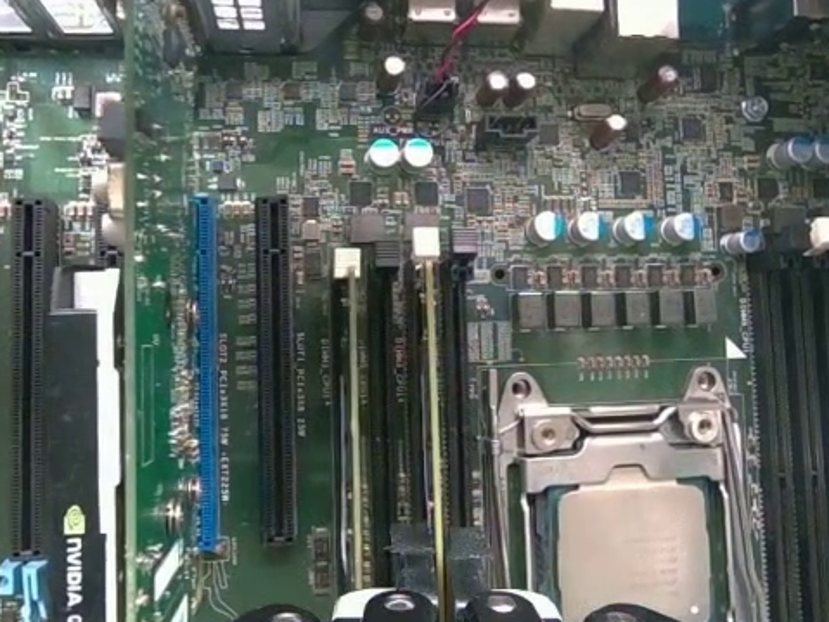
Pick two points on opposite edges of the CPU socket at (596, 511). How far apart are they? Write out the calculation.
Physical span: about 7.5 cm
Edge pixels: (492, 514), (748, 507)
Apparent span = sqrt((748 - 492)^2 + (514 - 507)^2) = 256 px
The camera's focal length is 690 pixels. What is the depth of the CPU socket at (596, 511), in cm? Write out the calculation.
Distance = focal length * physical span / apparent span = 690 * 7.5 / 256 = 20.2 cm
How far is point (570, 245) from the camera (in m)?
0.20
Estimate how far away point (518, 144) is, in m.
0.19
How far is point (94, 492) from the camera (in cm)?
11.2
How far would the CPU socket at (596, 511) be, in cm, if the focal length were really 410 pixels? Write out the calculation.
Distance = focal length * physical span / apparent span = 410 * 7.5 / 256 = 12.0 cm
